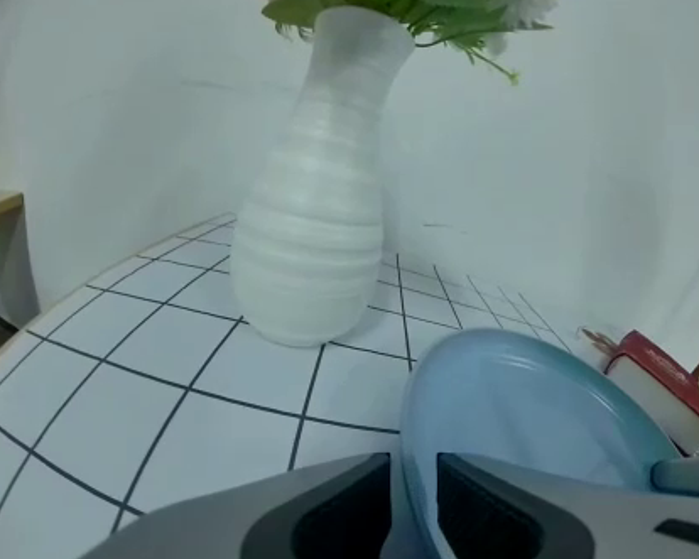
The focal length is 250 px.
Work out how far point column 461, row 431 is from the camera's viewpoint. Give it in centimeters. 12.0 centimeters
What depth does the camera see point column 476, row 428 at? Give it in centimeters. 12.2 centimeters
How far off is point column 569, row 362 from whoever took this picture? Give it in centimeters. 15.9 centimeters
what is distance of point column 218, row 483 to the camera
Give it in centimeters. 8.9 centimeters
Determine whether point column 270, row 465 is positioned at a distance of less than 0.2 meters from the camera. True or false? true
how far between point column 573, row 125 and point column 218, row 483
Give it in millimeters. 628 millimeters
